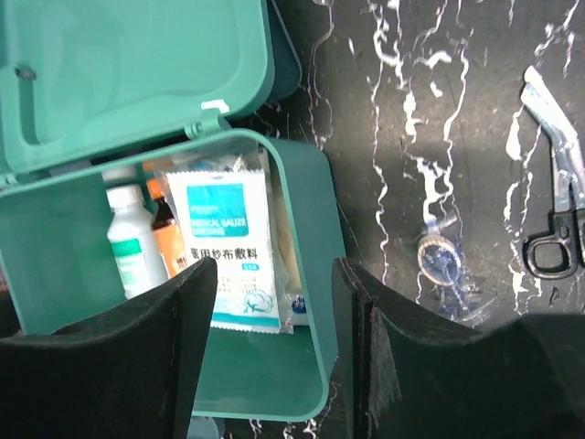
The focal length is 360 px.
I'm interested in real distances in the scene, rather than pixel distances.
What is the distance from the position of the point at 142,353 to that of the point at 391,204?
23.6cm

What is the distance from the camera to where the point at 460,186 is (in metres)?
0.260

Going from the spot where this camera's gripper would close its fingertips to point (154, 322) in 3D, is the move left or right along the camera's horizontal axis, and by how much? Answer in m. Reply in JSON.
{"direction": "left", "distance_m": 0.023}

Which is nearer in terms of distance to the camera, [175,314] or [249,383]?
[175,314]

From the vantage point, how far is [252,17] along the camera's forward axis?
0.609ft

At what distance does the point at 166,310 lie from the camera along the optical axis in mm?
87

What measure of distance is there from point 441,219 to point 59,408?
263 millimetres

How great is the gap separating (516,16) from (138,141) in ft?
0.819

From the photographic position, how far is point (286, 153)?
0.182 m

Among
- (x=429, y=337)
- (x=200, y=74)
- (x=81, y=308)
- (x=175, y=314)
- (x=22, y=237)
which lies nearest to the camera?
(x=429, y=337)

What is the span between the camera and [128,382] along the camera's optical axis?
63mm

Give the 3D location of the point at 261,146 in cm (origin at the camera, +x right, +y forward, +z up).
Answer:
(-1.8, 20.3, 4.3)

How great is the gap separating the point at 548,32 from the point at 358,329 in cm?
24.8

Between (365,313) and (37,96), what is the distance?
0.285m

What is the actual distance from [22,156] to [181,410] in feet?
0.768

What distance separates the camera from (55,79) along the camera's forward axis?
0.819ft

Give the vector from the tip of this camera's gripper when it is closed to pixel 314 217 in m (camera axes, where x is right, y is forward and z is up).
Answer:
(0.021, 0.065, 0.020)

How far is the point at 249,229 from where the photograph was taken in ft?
0.682

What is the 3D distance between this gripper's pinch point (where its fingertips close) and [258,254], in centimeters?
6.4

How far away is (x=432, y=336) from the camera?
0.066 m

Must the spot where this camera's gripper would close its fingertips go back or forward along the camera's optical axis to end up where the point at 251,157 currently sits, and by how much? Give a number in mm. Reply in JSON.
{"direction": "forward", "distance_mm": 50}

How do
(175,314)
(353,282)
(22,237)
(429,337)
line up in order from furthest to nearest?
(22,237) → (353,282) → (175,314) → (429,337)

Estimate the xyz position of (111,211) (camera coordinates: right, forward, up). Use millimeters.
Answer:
(-166, 326, 10)

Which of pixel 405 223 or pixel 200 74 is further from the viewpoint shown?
pixel 405 223

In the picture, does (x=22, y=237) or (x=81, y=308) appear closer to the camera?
(x=22, y=237)

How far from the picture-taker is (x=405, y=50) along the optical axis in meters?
0.254

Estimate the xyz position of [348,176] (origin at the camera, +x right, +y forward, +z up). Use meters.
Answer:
(0.044, 0.284, 0.036)
